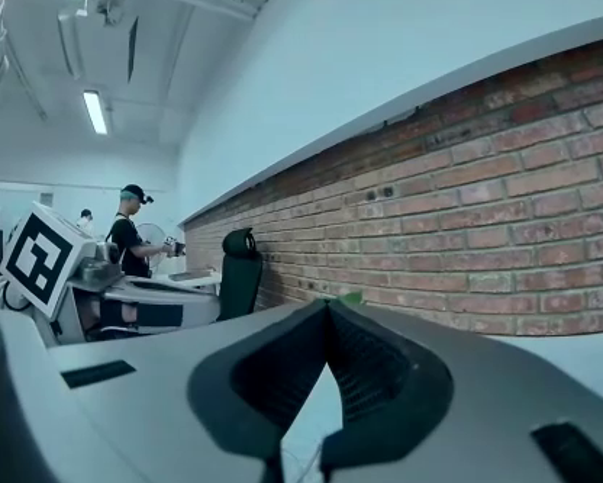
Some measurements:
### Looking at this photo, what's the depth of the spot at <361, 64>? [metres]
0.514 metres

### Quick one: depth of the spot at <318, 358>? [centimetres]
11.2 centimetres

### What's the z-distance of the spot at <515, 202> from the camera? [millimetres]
370 millimetres

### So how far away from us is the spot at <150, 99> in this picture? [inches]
103.0 inches

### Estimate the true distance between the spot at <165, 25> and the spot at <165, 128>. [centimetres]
235.2 centimetres

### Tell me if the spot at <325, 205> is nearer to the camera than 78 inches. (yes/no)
yes

